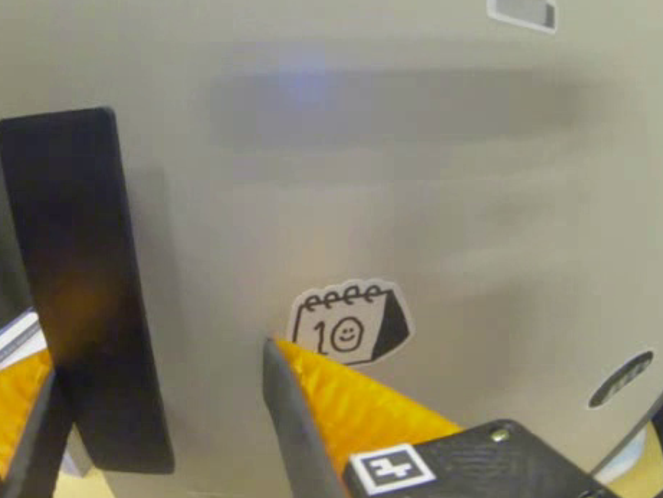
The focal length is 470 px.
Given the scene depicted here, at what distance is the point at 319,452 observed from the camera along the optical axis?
0.10 meters

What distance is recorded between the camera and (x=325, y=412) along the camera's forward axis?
11.2 cm

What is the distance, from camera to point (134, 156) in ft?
0.36

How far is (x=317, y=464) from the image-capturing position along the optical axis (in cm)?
9.3

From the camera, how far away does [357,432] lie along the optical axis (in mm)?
104

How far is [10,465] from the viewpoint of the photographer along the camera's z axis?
0.07m

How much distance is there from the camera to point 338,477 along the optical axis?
0.09 meters

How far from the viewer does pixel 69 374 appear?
0.11 meters
